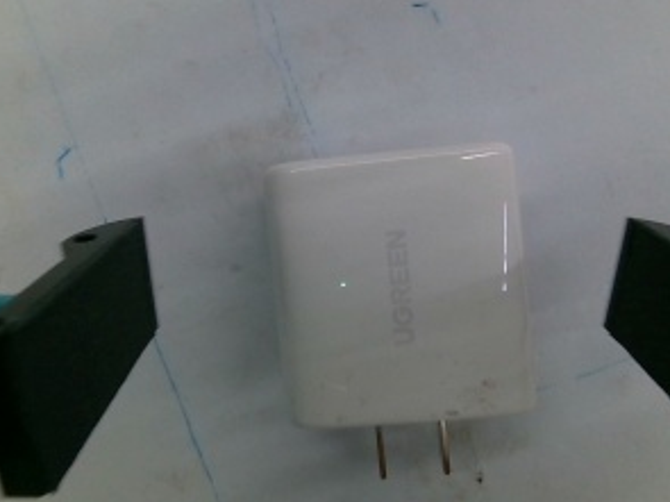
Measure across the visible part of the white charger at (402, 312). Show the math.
True span ≈ 5.5 cm
Edge pixels: (388, 152), (412, 421)
Apparent span = √((412 - 388)² + (421 - 152)²) = 270 px
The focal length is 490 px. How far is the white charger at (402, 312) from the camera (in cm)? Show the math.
Depth = focal length × true span / apparent span = 490 × 5.5 / 270 = 10.0 cm
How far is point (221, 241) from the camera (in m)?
0.118
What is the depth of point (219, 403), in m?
0.118
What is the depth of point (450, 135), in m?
0.114
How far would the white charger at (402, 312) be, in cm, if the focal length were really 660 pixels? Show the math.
Depth = focal length × true span / apparent span = 660 × 5.5 / 270 = 13.4 cm
